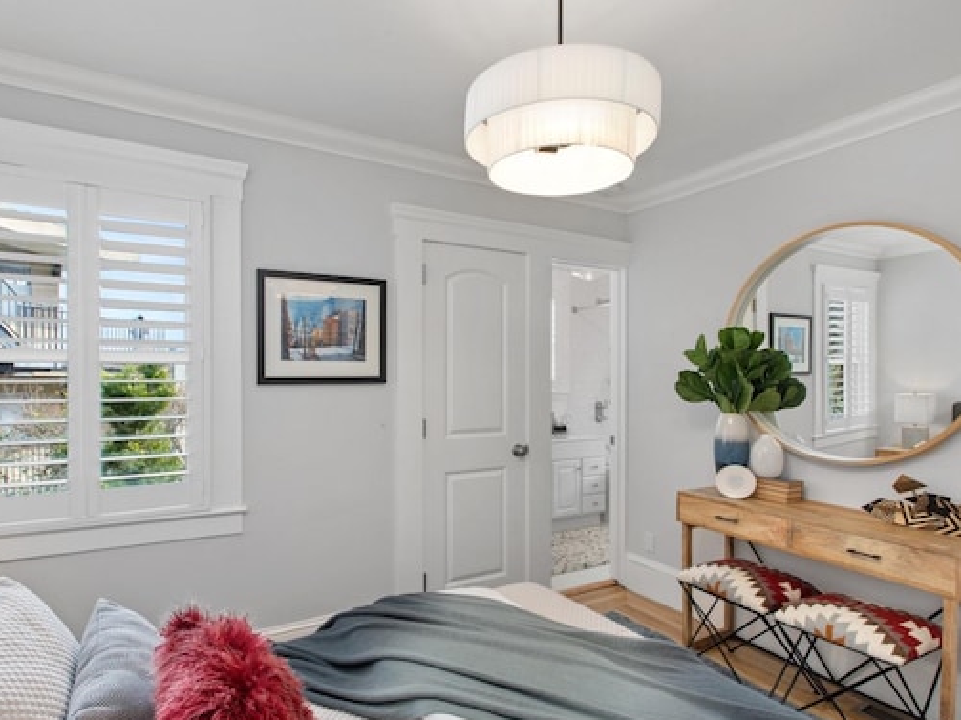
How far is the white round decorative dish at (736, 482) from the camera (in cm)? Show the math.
Edges: (714, 482), (757, 482)
Real size: about 20.7 cm
Size in the image = 757 - 714 = 43 px
Focal length: about 580 px
Depth = focal length * real size / size in the image = 580 * 20.7 / 43 = 279.2 cm
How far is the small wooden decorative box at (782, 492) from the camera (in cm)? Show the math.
Edges: (755, 488), (804, 493)
Real size: about 23.2 cm
Size in the image = sqrt((804 - 755)^2 + (493 - 488)^2) = 49 px
Depth = focal length * real size / size in the image = 580 * 23.2 / 49 = 274.6 cm
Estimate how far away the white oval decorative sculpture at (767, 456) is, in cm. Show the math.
Edges: (767, 434), (767, 478)
Real size: about 21.7 cm
Size in the image = 478 - 434 = 44 px
Depth = focal length * real size / size in the image = 580 * 21.7 / 44 = 286.0 cm
